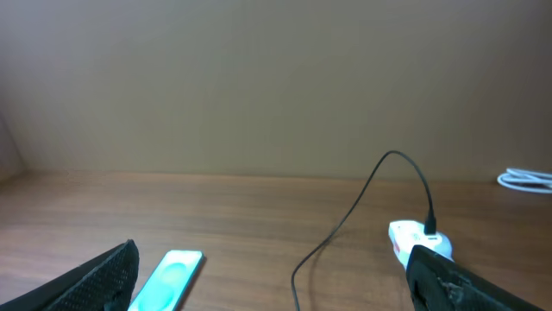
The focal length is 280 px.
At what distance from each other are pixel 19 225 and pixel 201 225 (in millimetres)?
434

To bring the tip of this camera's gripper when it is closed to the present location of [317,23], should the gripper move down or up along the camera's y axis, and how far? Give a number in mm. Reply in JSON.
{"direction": "up", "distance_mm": 293}

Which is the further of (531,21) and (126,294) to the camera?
(531,21)

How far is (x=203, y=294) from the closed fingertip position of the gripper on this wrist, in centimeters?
36.6

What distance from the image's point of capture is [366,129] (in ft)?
2.038

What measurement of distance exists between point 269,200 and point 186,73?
357 mm

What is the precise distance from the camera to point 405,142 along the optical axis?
2.015 feet

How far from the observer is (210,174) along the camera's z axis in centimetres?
76.9

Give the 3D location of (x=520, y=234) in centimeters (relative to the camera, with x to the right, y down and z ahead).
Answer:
(40.6, 13.1, 45.5)

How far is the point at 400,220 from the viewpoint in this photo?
0.475 meters

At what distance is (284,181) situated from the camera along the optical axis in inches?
27.09

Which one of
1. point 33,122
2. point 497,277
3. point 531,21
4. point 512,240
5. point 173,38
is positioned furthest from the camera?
point 33,122

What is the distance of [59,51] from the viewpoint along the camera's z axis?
2.357ft

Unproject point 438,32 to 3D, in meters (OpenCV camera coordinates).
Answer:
(0.305, -0.225, 0.511)

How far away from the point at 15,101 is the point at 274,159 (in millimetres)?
801

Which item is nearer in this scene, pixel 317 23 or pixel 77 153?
pixel 317 23

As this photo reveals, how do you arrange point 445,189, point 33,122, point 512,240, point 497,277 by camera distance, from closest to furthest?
1. point 497,277
2. point 512,240
3. point 445,189
4. point 33,122

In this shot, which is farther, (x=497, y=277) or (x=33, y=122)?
(x=33, y=122)

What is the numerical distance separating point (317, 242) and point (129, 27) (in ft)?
2.060

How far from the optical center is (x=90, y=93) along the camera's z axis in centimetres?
75.3

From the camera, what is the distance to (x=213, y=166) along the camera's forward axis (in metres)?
0.760

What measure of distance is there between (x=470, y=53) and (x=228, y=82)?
490 mm

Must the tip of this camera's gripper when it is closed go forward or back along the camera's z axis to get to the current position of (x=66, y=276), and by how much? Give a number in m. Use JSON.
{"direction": "back", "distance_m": 0.027}

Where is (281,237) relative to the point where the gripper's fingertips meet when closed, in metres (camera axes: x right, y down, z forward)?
(0.015, 0.113, 0.408)

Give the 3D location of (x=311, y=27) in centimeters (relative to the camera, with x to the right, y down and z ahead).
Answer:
(7.7, -25.4, 55.7)

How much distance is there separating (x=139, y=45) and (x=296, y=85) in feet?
1.268

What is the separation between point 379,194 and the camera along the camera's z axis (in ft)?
1.964
